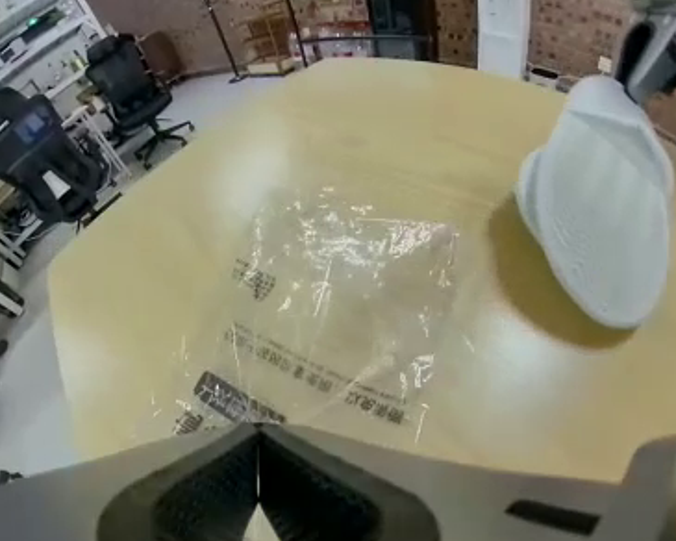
- What's the range from the camera to pixel (104, 276), in cm?
- ~21.0 centimetres
- Judging by depth only, is pixel (310, 80) nearer to the viewer than pixel (400, 312)? True or false?
- false
- Tell me how far into the scene pixel (82, 438) sits, measured from the camera. In cm, please.
- ~11.7 centimetres
- From the camera, how far is pixel (132, 165), in cm?
- ~201.6 centimetres
